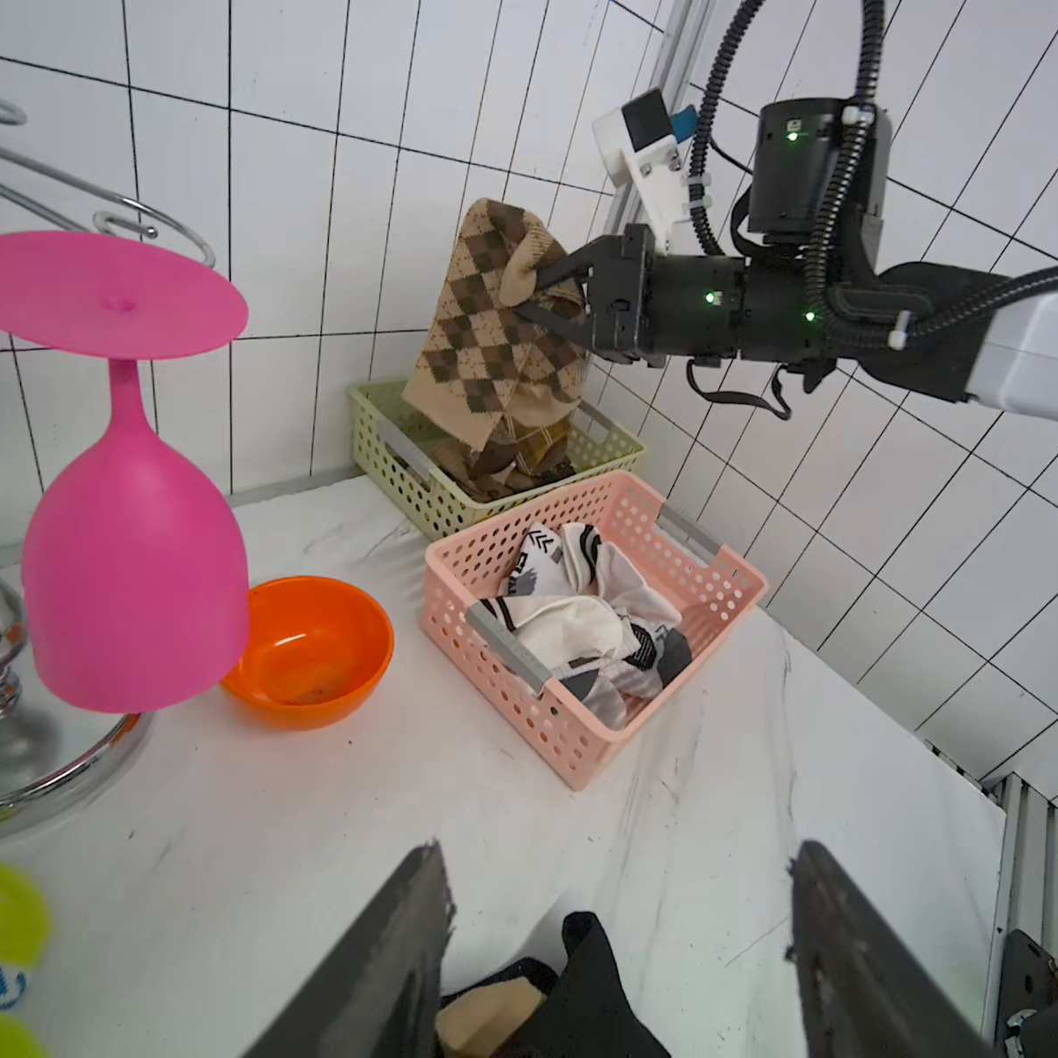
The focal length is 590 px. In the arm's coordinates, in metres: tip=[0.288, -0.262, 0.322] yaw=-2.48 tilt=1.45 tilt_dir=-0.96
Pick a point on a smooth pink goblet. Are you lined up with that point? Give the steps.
Smooth pink goblet: pixel (137, 582)
Spot straight below the gripper: below the picture
Error right in the picture ≈ -0.151 m
Error up in the picture ≈ 0.132 m
Picture right, in the arm's axes = (cos(yaw), sin(yaw)) = (cos(-2.48), sin(-2.48)) = (-0.789, -0.614)
Picture up, in the arm's axes = (-sin(yaw), cos(yaw)) = (0.614, -0.789)
Move = error right × picture right + error up × picture up = -0.151 × (-0.789, -0.614) + 0.132 × (0.614, -0.789) = (0.200, -0.011) m
New position = tip + move = (0.288, -0.262) + (0.200, -0.011) = (0.488, -0.273) m
Length of the move = √(0.200² + (-0.011)²) = 0.200 m
Lined up (within 0.02 m)? 0.200 ≥ 0.02, so no
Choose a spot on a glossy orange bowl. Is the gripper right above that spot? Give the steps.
Glossy orange bowl: pixel (318, 651)
Spot straight below the gripper: below the picture
Error right in the picture ≈ -0.116 m
Error up in the picture ≈ 0.266 m
Picture right, in the arm's axes = (cos(yaw), sin(yaw)) = (cos(-2.48), sin(-2.48)) = (-0.789, -0.614)
Picture up, in the arm's axes = (-sin(yaw), cos(yaw)) = (0.614, -0.789)
Move = error right × picture right + error up × picture up = -0.116 × (-0.789, -0.614) + 0.266 × (0.614, -0.789) = (0.255, -0.139) m
New position = tip + move = (0.288, -0.262) + (0.255, -0.139) = (0.543, -0.401) m
Length of the move = √(0.255² + (-0.139)²) = 0.290 m
Lined up (within 0.02 m)? 0.290 ≥ 0.02, so no
